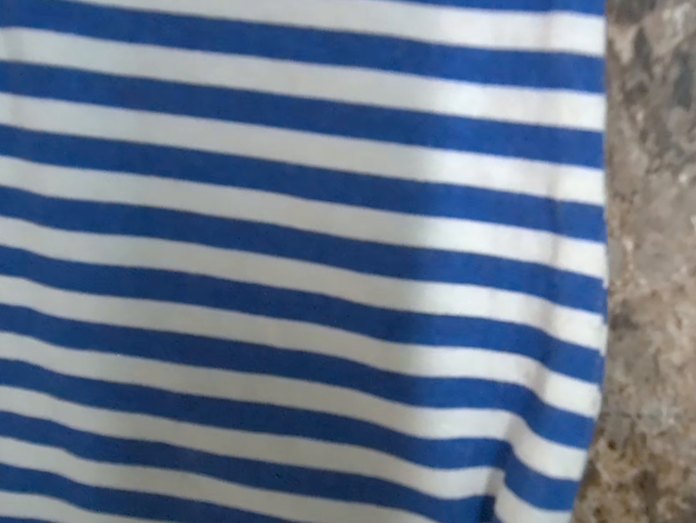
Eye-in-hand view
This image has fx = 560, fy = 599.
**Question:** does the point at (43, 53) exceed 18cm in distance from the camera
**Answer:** no

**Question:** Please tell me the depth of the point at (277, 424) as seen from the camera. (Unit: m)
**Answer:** The depth is 0.101m.

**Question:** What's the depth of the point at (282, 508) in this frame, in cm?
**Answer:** About 10.3cm from the camera.

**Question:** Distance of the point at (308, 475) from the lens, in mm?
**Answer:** It's 100mm away.

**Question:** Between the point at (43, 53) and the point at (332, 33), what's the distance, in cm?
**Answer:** I get 4.6cm.

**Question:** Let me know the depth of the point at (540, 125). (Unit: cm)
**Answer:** The camera is 7.6cm from the point at (540, 125).

